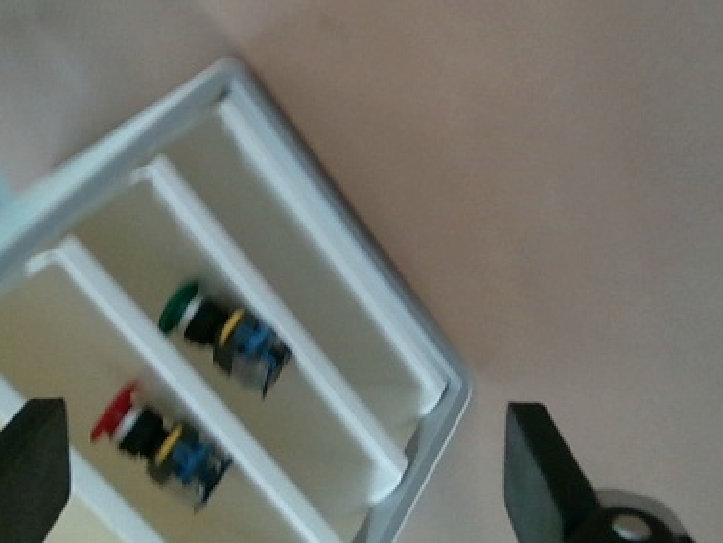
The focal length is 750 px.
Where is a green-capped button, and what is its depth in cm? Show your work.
Position in the image: (223, 338)
Edges: (171, 296), (281, 372)
Apparent size = sqrt((281 - 171)^2 + (372 - 296)^2) = 134 px
Real size: about 8.0 cm
Distance = focal length * real size / apparent size = 750 * 8.0 / 134 = 44.8 cm
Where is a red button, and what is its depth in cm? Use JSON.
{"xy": [158, 444], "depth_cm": 41.6}
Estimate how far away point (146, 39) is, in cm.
50.0
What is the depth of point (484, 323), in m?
0.477
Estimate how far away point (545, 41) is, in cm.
33.3
